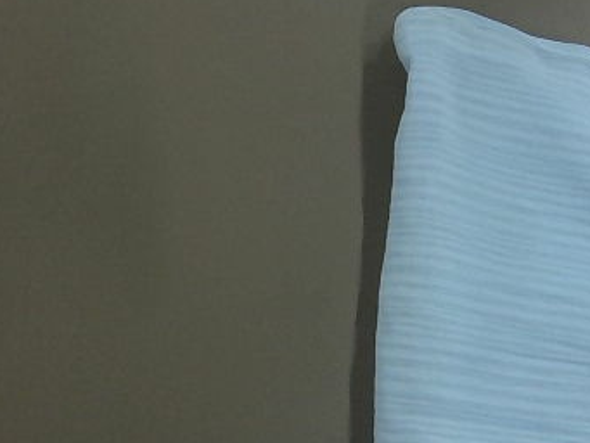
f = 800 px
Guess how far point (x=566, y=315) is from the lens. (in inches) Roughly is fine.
about 13 inches
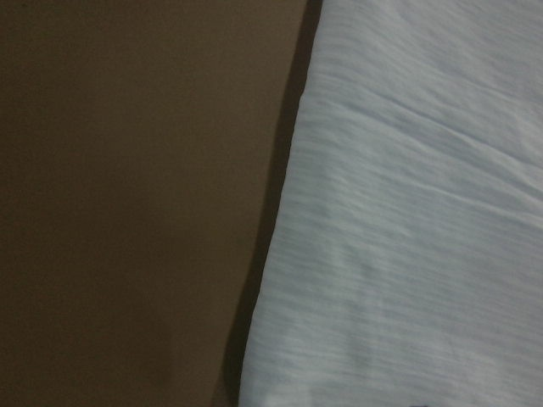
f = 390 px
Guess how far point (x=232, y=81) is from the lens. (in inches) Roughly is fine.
about 6 inches
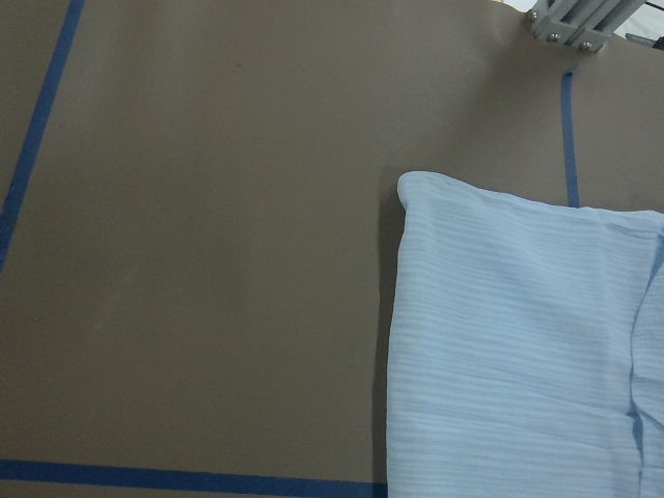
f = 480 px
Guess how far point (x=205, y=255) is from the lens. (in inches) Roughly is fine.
about 12 inches
